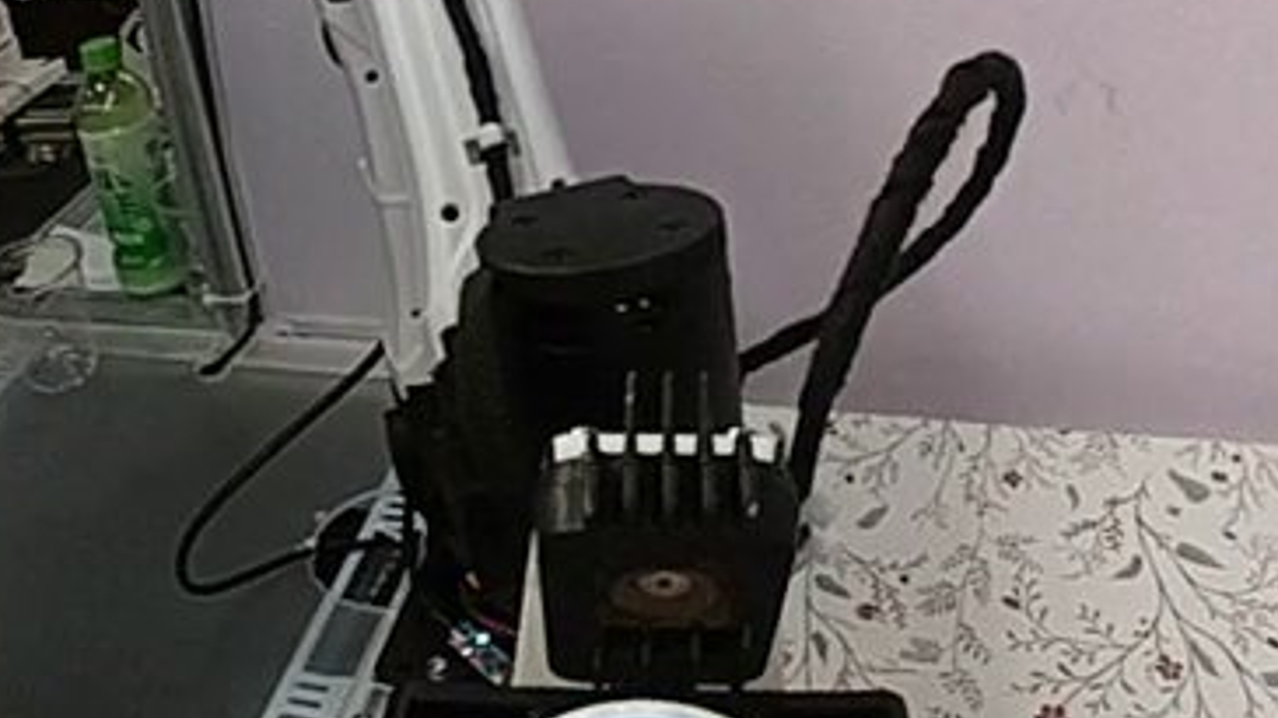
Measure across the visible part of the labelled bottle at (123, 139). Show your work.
True size ≈ 20.8 cm
Edge pixels: (94, 39), (167, 292)
Size in pixels = √((167 − 94)² + (292 − 39)²) = 263 px
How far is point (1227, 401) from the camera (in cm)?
71.4
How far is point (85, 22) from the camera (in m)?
1.218
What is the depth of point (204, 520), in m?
0.708
